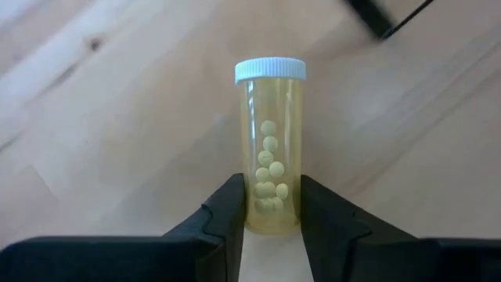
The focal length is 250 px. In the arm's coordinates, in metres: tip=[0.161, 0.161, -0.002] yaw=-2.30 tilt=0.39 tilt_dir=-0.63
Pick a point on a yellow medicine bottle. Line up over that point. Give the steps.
Yellow medicine bottle: at (270, 117)
Where the gripper would land: (275, 187)
Offset right in the image ≈ -0.002 m
Offset up in the image ≈ 0.028 m
Image right, in the arm's axes = (cos(yaw), sin(yaw)) = (cos(-2.30), sin(-2.30)) = (-0.666, -0.746)
Image up, in the arm's axes = (-sin(yaw), cos(yaw)) = (0.746, -0.666)
Move = offset right × image right + offset up × image up = -0.002 × (-0.666, -0.746) + 0.028 × (0.746, -0.666) = (0.022, -0.017) m
Goal = tip + move = (0.161, 0.161) + (0.022, -0.017) = (0.183, 0.144) m
Distance to move = √(0.022² + (-0.017)²) = 0.028 m
Lined up before moving (within 0.02 m)? 0.028 ≥ 0.02, so no
